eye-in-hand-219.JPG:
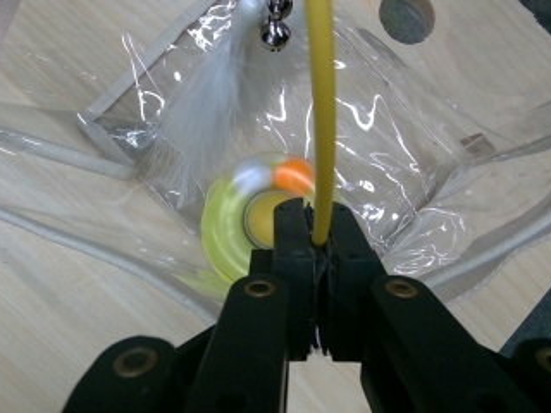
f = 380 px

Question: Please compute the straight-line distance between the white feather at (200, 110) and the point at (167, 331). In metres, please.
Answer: 0.169

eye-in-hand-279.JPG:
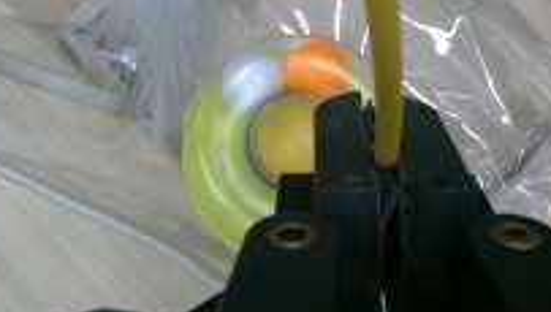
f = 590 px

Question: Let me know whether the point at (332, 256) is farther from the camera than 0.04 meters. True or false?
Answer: true

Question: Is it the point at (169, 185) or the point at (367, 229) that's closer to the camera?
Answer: point at (367, 229)

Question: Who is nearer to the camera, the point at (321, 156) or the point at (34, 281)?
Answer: point at (321, 156)

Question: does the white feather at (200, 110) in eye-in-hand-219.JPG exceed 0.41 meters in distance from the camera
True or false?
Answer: false

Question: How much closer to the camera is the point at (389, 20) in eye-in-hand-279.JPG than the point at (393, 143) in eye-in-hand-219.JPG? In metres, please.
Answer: 0.233

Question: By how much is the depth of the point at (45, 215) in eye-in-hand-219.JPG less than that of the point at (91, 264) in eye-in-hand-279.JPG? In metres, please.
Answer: 0.060

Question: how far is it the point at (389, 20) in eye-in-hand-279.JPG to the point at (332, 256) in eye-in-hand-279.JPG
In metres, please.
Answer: 0.029

